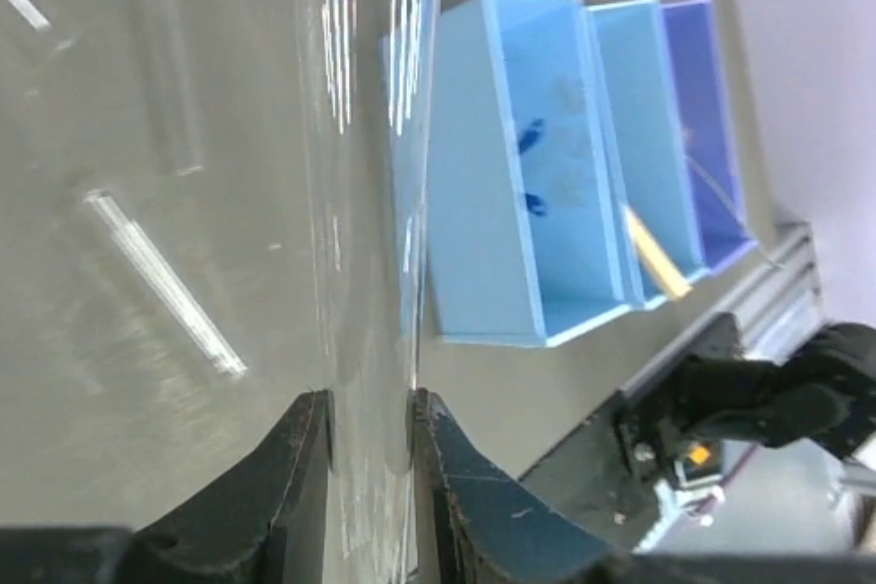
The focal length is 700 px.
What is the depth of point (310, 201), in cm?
33.8
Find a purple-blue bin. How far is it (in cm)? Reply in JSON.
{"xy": [692, 40], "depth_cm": 45.9}
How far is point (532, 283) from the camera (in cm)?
33.4
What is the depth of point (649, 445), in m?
0.520
